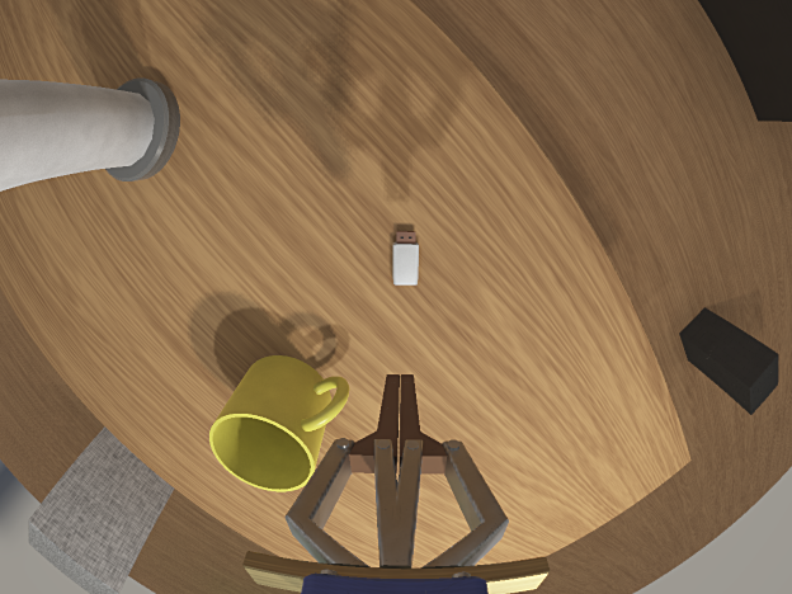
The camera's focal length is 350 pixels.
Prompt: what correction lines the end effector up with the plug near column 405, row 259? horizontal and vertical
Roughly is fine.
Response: 0.00 m to the right; 0.03 m up.

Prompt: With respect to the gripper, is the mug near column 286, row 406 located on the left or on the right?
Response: Left.

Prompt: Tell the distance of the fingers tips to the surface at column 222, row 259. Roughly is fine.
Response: 0.19 m.

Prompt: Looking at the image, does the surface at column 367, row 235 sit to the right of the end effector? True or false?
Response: False.

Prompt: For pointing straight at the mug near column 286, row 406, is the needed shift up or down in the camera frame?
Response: Down.

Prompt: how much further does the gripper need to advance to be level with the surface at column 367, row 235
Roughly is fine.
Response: 0.12 m.

